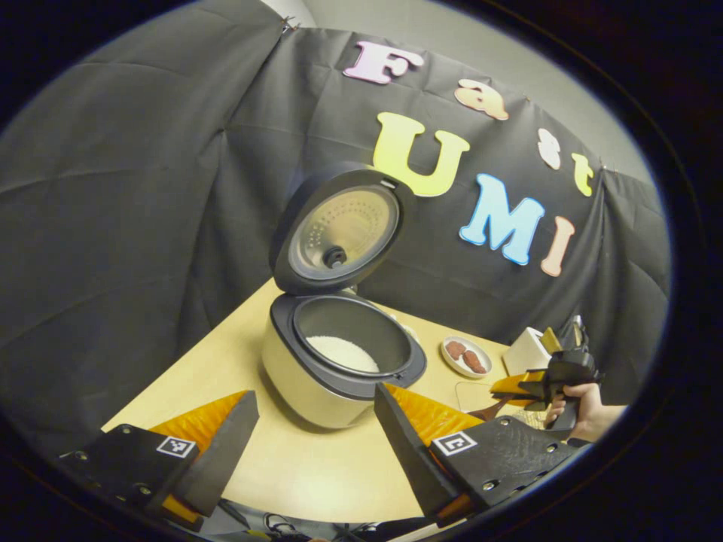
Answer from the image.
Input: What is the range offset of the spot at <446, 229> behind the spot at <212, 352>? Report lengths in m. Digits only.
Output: 0.496
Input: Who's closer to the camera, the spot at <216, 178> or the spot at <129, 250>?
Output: spot at <129, 250>
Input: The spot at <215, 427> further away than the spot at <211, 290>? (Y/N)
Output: N
